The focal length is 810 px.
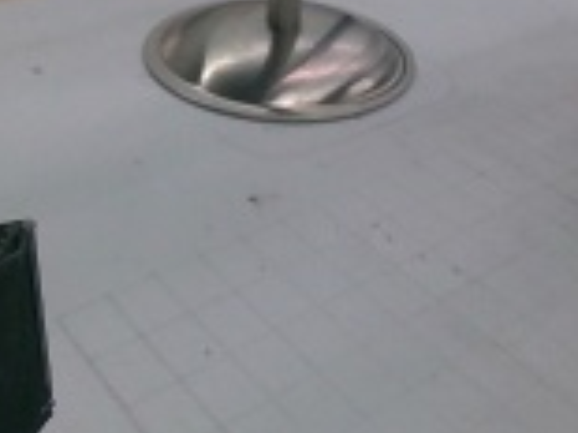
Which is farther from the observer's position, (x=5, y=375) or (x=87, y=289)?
(x=87, y=289)

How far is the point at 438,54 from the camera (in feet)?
1.543

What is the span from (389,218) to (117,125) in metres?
0.138

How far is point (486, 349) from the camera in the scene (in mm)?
284

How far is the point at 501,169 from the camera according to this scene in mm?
378

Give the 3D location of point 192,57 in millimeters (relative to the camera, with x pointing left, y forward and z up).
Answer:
(51, 434, 85)

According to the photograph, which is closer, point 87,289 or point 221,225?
point 87,289

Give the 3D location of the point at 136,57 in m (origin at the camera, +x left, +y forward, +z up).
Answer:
(0.083, 0.443, 0.086)

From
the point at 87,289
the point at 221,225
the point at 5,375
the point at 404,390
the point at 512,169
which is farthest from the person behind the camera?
the point at 512,169

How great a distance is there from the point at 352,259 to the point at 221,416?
91 millimetres

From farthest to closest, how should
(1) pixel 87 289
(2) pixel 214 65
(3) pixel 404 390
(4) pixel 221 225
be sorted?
(2) pixel 214 65
(4) pixel 221 225
(1) pixel 87 289
(3) pixel 404 390

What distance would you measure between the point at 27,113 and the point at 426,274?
0.206 metres

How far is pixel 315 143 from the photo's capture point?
38.5 centimetres

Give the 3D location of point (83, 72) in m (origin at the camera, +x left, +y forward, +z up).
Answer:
(0.107, 0.426, 0.075)

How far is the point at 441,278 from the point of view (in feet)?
1.027

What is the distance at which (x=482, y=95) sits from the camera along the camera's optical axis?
0.435 metres

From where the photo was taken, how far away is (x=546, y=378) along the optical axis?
10.80 inches

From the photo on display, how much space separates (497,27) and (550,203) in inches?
7.45

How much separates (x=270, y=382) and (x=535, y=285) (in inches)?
4.54

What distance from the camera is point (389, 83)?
430 mm

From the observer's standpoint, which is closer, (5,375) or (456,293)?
(5,375)

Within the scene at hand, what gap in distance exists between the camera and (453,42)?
0.484 metres

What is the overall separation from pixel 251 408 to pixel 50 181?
0.149m
